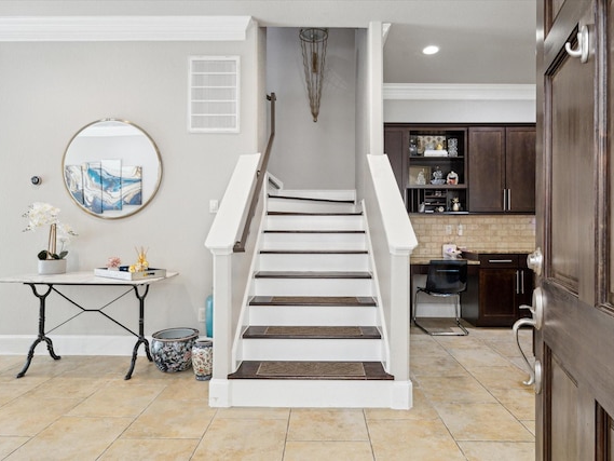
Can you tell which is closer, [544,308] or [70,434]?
[544,308]

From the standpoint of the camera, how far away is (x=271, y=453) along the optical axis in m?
2.15

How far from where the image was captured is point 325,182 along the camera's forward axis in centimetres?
562

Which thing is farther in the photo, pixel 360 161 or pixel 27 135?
pixel 360 161

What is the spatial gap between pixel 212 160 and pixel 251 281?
1160 millimetres

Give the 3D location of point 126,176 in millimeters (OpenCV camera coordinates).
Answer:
(-1580, -474, 3868)

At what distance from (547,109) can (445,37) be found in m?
3.47

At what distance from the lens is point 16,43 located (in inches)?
153

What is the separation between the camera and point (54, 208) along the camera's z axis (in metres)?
3.67

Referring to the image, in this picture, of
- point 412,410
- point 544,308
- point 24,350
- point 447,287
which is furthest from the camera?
point 447,287

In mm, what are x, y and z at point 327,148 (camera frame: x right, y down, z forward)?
(268, -1057, 5596)

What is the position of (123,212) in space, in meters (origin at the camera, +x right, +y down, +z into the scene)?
(-1.61, -0.16, 3.88)

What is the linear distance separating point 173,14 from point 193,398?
3.04m

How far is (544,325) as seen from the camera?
103 cm

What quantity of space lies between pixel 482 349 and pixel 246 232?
102 inches

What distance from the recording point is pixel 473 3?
3469 mm

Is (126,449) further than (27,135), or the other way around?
(27,135)

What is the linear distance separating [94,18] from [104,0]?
0.34 m

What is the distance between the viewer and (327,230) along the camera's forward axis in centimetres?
423

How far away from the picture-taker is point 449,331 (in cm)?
470

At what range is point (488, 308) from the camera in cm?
487

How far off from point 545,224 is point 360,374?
1938 mm

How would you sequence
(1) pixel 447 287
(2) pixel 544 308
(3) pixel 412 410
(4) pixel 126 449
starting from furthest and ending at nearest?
1. (1) pixel 447 287
2. (3) pixel 412 410
3. (4) pixel 126 449
4. (2) pixel 544 308
